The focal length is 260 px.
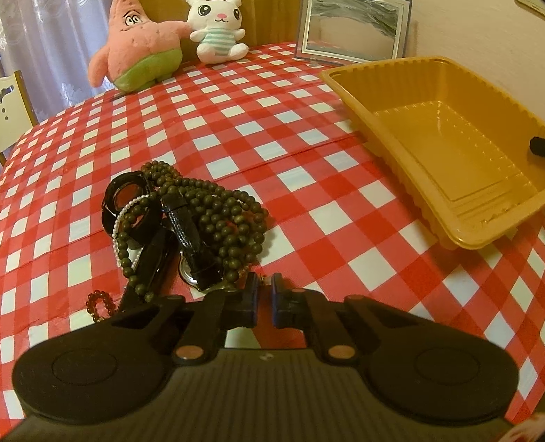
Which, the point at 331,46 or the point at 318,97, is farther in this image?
the point at 331,46

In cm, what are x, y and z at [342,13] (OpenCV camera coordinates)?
(13.4, -38.9, 35.8)

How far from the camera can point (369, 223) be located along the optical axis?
19.9cm

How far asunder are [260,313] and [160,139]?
0.823 ft

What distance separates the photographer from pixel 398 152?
0.547ft

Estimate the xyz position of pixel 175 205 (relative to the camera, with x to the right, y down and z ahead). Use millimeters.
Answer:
(-66, -10, 168)

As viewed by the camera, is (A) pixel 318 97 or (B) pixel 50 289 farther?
(A) pixel 318 97

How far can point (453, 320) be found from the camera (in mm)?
140

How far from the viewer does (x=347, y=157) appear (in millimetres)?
253

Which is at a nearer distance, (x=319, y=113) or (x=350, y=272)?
(x=350, y=272)

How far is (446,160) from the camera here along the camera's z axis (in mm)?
237

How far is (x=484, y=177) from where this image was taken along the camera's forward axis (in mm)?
212

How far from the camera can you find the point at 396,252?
18.0 centimetres

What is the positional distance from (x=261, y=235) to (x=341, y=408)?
0.14m

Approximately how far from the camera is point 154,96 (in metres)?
0.39

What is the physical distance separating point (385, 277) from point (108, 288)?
208mm

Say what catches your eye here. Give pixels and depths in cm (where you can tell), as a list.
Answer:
- orange plastic tray (443, 147): 24.8 cm
- small red bead bracelet (98, 303)
- chair (8, 109)
- white bunny (217, 30): 41.0 cm
- pink starfish (140, 47): 34.4 cm

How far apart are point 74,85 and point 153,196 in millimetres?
1410
